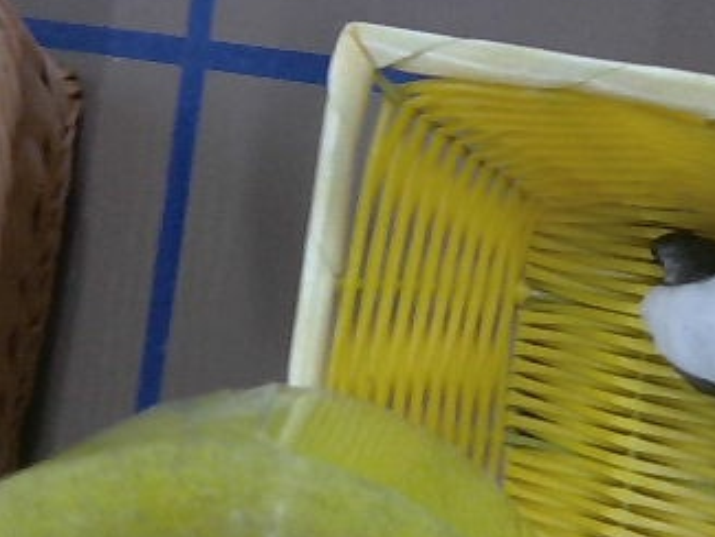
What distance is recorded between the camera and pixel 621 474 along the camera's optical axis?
0.311m

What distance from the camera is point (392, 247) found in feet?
0.875

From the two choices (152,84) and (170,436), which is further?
(152,84)

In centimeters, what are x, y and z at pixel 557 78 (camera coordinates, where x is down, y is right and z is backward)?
(-4.2, 4.4, -22.0)

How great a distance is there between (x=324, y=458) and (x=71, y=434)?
32.4 centimetres

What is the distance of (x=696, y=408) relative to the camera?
29.8 cm

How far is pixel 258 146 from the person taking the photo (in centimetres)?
38.7

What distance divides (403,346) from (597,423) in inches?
3.05

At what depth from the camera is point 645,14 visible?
311mm

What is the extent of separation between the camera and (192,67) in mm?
401

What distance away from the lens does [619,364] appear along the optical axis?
0.311 meters

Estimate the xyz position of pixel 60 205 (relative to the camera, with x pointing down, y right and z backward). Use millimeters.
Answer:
(-25, -115, -409)

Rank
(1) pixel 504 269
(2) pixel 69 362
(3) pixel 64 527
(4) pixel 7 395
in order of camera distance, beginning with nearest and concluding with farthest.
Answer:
(3) pixel 64 527, (1) pixel 504 269, (4) pixel 7 395, (2) pixel 69 362

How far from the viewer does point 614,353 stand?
31.1cm

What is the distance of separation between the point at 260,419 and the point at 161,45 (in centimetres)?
29.9

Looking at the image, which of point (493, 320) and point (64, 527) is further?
point (493, 320)

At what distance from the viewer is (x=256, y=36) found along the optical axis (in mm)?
388

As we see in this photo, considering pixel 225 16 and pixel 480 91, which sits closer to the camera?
pixel 480 91

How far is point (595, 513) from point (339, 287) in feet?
0.402

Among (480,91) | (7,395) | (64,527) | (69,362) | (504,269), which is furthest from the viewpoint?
(69,362)

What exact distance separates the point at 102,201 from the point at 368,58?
0.672 feet

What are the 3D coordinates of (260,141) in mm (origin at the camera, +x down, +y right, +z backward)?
(-48, -36, -386)
